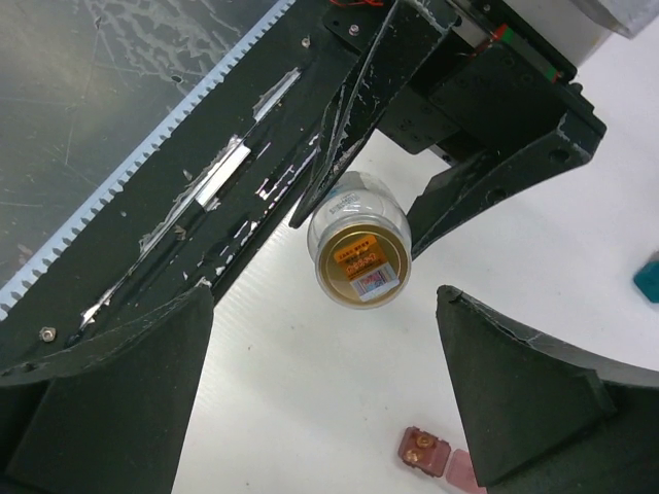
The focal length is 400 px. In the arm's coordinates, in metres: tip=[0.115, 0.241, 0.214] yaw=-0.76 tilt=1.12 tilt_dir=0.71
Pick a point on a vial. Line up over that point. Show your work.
Vial: at (357, 236)
Where the gripper would land: (274, 320)
Offset right in the image ~ 0.013 m
Offset up in the image ~ 0.024 m
Image right, in the arm's axes = (cos(yaw), sin(yaw)) = (cos(-0.76), sin(-0.76)) = (0.725, -0.689)
Image up, in the arm's axes = (-sin(yaw), cos(yaw)) = (0.689, 0.725)
Move = offset right * image right + offset up * image up = 0.013 * (0.725, -0.689) + 0.024 * (0.689, 0.725) = (0.026, 0.008) m
Goal = tip + move = (0.115, 0.241) + (0.026, 0.008) = (0.141, 0.249) m
Length of the move = sqrt(0.026**2 + 0.008**2) = 0.027 m
Lined up already (within 0.02 m)? 0.027 >= 0.02, so no
